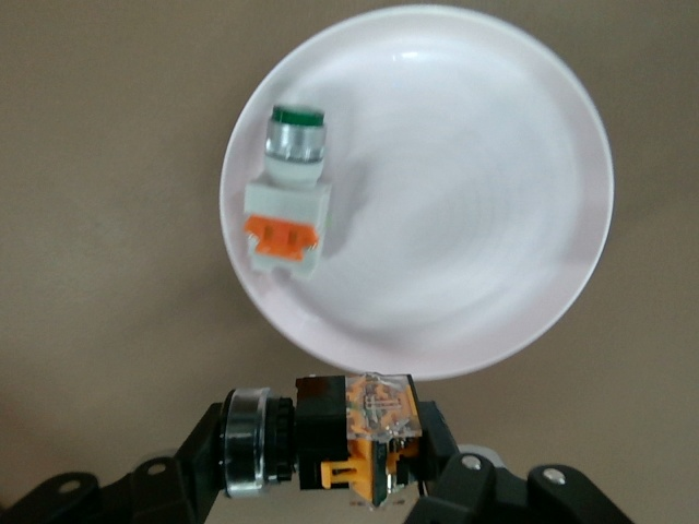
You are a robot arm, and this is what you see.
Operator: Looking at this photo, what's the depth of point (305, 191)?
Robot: Somewhere near 193 mm.
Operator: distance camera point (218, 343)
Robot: Looks like 270 mm.
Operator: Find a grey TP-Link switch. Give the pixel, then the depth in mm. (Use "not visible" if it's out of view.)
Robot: not visible
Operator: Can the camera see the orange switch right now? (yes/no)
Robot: Yes.
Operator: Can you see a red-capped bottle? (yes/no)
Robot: No.
